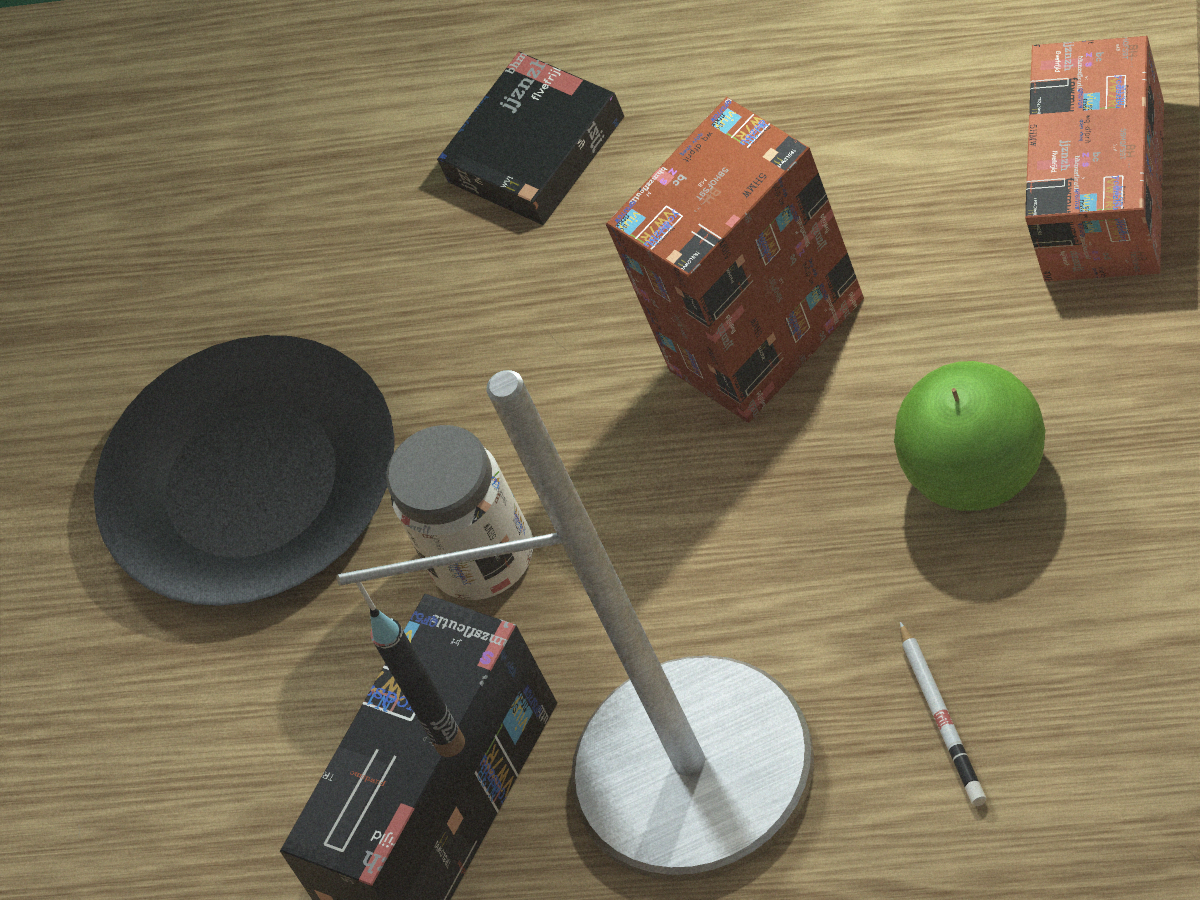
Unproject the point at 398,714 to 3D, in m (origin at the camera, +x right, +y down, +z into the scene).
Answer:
(-0.110, 0.144, 2.565)

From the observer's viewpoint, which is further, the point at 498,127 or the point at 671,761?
the point at 498,127

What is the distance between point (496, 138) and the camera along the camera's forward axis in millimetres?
2839

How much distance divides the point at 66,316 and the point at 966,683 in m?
0.637

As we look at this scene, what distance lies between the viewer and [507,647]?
8.451 ft

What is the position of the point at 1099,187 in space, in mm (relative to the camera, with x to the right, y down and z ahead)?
(282, -148, 2663)

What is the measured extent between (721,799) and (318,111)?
1.896ft

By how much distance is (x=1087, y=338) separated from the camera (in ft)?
8.834

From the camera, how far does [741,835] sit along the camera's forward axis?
8.411 feet

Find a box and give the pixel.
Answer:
(1095, 159)

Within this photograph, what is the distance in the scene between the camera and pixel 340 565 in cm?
273.7

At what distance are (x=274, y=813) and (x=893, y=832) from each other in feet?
1.175

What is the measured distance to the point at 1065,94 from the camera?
8.865 feet

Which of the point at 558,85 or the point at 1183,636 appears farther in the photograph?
the point at 558,85

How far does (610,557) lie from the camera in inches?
106.09

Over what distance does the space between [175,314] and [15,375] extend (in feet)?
0.344

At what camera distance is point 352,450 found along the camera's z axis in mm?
2766
